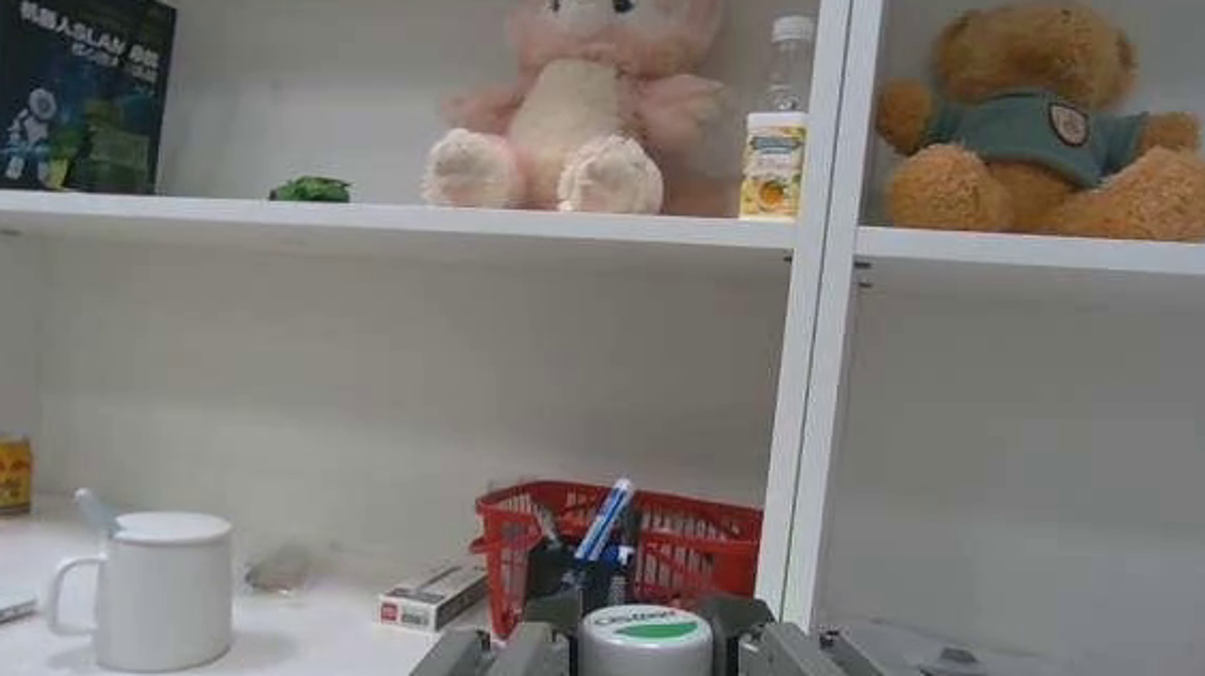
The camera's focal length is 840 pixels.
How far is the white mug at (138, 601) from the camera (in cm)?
58.7
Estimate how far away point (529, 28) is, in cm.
72.6
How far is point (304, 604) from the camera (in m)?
0.747
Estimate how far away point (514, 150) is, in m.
0.689
